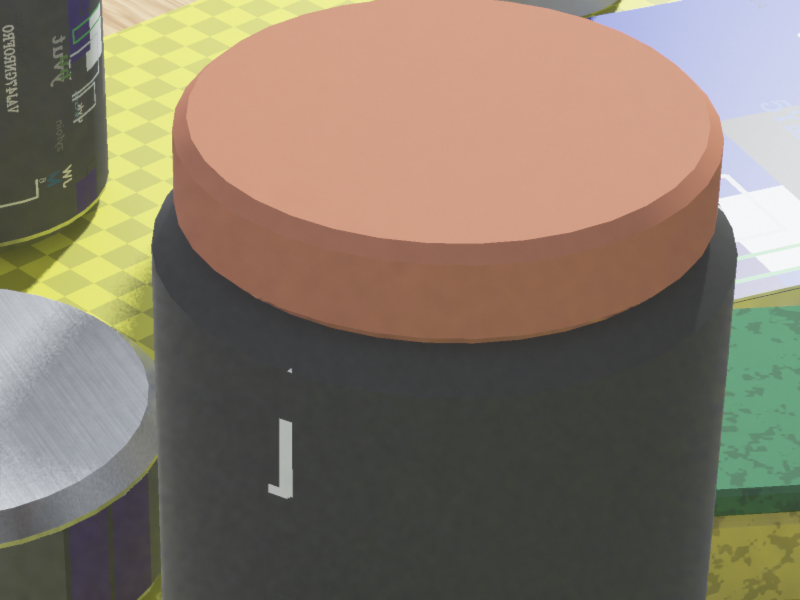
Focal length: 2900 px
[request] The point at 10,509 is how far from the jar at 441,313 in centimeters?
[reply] approx. 15.2 cm
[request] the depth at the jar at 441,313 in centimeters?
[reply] approx. 37.0 cm
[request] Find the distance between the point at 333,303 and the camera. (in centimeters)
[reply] approx. 37.3 cm
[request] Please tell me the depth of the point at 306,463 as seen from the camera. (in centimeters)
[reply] approx. 38.4 cm
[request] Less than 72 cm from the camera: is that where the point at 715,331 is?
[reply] yes
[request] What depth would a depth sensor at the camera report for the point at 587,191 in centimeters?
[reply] approx. 37.9 cm
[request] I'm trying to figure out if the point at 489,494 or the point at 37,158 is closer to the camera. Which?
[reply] the point at 489,494
